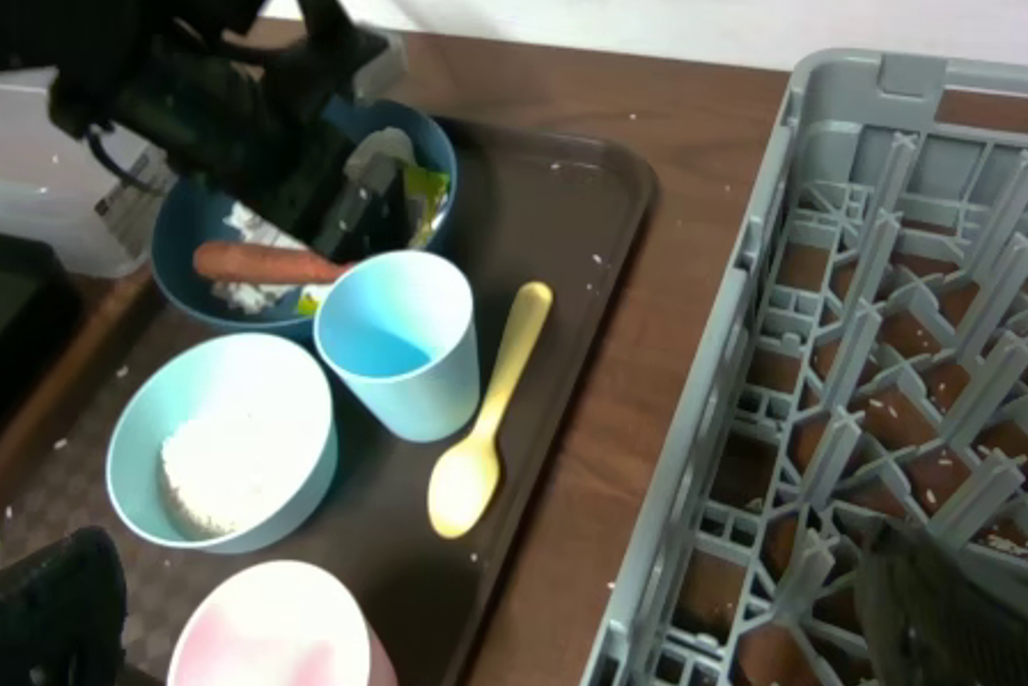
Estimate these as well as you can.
Operator: Moving the sausage at (230,260) toward the bowl at (244,375): up or down, as seen in the picture?
Robot: Down.
Operator: In this photo, which way must the spoon at (469,466) travel vertically to reach the sausage at (230,260): up or down?
Robot: Up.
Operator: Judging by the photo, is the brown tray at (556,189) more to the left or more to the right than the bowl at (244,375)?
Robot: Right.
Operator: Is the width of the light blue cup at (393,322) small enough for fingers that open to 14 centimeters?
Robot: Yes.
